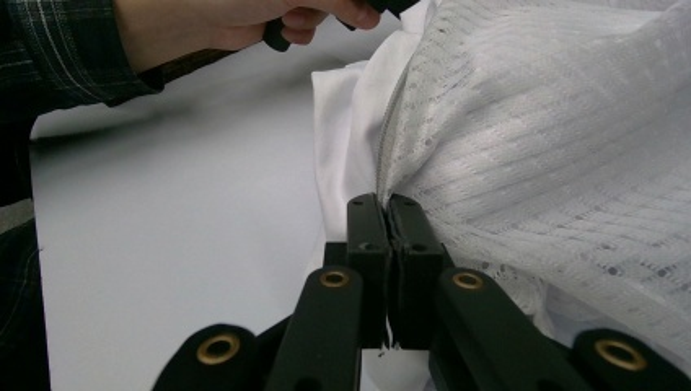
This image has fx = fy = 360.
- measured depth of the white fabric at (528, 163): 10 cm
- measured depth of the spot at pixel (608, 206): 11 cm
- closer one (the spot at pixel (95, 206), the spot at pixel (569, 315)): The spot at pixel (569, 315)
